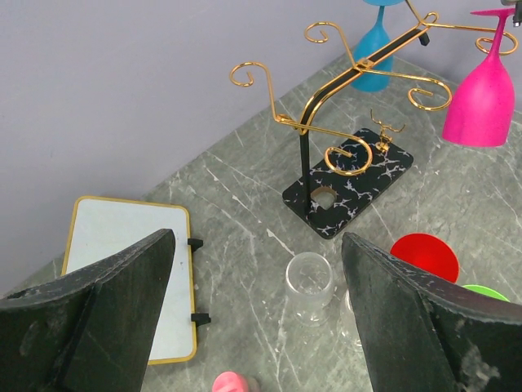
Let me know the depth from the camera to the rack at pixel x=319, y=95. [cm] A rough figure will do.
43
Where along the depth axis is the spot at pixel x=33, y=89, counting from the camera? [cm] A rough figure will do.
48
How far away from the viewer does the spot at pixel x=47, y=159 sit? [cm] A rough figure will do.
56
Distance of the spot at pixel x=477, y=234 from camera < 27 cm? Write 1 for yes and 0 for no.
0
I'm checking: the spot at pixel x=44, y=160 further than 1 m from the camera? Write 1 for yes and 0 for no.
0
